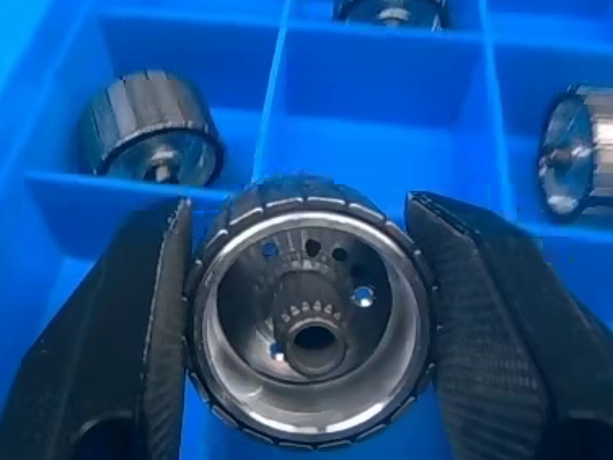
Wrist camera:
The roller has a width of 3.3 centimetres.
